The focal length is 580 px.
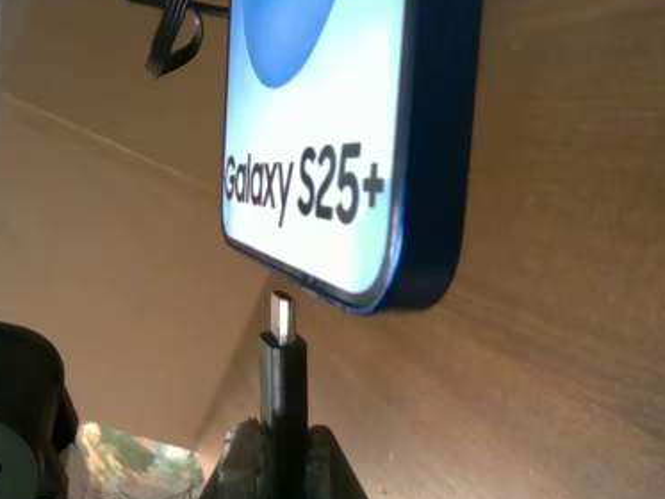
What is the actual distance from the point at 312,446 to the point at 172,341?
85.6cm

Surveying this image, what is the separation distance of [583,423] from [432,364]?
154mm

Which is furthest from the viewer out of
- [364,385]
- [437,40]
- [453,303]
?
[364,385]

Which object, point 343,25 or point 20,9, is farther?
point 20,9

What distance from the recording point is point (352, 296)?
0.206 ft

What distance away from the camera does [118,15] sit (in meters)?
0.793

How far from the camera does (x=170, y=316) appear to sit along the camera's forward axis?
0.887 meters

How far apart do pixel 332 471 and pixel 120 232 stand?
837mm

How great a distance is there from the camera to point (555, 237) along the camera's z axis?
42.6 centimetres

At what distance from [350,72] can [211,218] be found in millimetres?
841

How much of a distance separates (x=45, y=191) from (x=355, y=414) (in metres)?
0.555

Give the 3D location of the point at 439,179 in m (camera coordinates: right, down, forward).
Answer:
(0.010, -0.007, 0.055)

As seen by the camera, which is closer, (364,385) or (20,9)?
(20,9)

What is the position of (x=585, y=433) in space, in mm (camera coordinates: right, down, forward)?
(146, 107, 346)

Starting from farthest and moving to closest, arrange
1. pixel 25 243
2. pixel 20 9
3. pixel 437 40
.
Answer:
pixel 25 243 > pixel 20 9 > pixel 437 40

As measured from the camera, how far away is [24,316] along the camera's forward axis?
2.700 feet

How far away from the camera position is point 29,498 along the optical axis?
0.246 m

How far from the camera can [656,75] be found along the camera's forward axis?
15.84 inches

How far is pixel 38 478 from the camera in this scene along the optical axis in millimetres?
247

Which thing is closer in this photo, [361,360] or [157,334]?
[361,360]

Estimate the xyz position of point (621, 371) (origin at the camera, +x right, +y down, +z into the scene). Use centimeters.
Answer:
(16.5, 7.0, 34.1)

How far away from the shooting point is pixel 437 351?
488 millimetres

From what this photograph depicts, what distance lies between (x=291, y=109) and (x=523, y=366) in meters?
0.363
